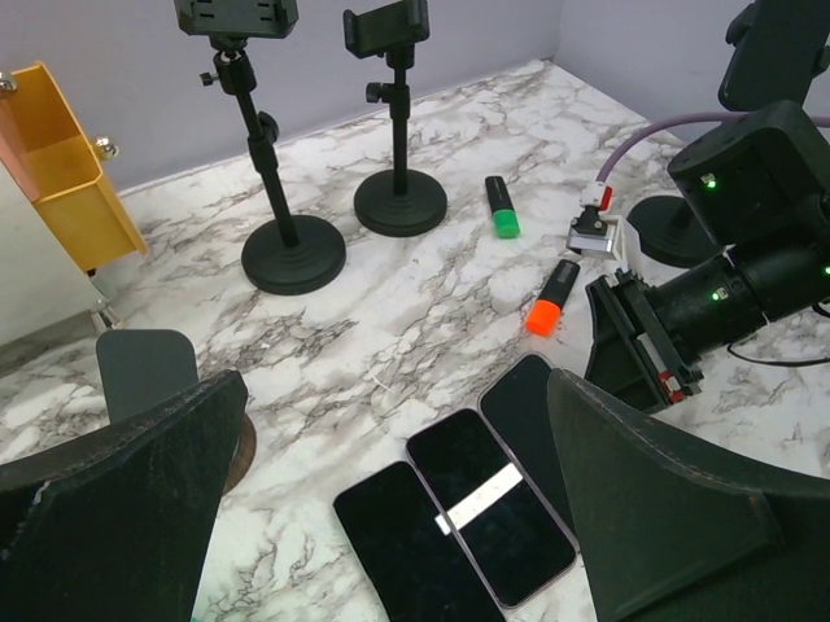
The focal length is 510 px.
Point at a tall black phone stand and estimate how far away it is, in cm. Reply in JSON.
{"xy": [398, 204], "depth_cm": 59.5}
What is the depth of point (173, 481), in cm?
10.6
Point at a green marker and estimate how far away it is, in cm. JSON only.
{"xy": [506, 220], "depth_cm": 58.5}
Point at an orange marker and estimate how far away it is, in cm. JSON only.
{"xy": [546, 311], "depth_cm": 50.1}
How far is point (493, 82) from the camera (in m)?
0.822
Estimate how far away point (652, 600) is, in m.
0.084
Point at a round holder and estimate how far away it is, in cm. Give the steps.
Position in the image: (283, 271)
Opposite edges: (242, 266), (344, 246)
Size in the image = √((344 − 242)² + (266 − 246)²) = 104 px
True size ≈ 10.9 cm
Distance from the camera = focal length × true size / size in the image = 510 × 10.9 / 104 = 53.5 cm
